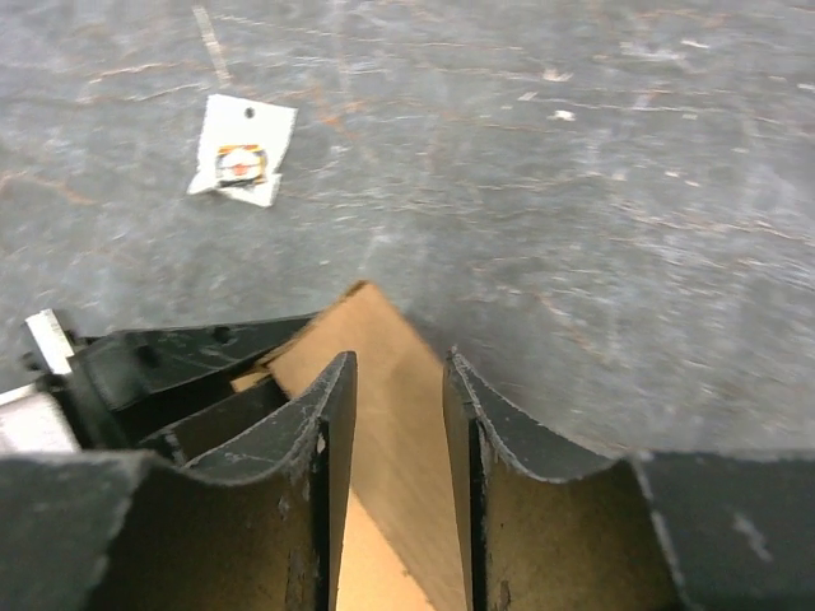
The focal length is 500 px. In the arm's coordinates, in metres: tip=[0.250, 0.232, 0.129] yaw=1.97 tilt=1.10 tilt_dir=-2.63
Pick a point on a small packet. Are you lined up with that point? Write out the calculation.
Small packet: at (245, 140)
Going straight down, the gripper lands at: (411, 372)
Gap right in the image ~ -0.116 m
Gap up in the image ~ 0.147 m
Image right, in the arm's axes = (cos(yaw), sin(yaw)) = (cos(1.97), sin(1.97)) = (-0.389, 0.921)
Image up, in the arm's axes = (-sin(yaw), cos(yaw)) = (-0.921, -0.389)
Move = gap right * image right + gap up * image up = -0.116 * (-0.389, 0.921) + 0.147 * (-0.921, -0.389) = (-0.090, -0.164) m
Target = tip + move = (0.250, 0.232) + (-0.090, -0.164) = (0.160, 0.068) m
Length of the move = sqrt((-0.090)**2 + (-0.164)**2) = 0.187 m
Lined up (within 0.02 m)? 0.187 >= 0.02, so no
